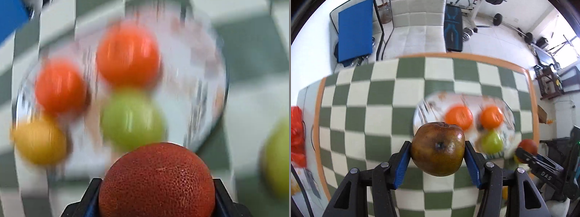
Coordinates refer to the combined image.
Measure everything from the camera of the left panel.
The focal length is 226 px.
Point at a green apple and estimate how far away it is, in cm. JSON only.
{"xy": [132, 119], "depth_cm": 16.6}
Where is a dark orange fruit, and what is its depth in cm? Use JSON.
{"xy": [157, 199], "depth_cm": 8.6}
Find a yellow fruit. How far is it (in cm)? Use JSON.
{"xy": [40, 139], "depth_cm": 19.5}
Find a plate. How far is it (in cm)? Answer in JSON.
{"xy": [204, 67], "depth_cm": 19.6}
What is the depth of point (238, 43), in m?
0.20
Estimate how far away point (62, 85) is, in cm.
20.0
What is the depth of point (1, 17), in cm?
68.8
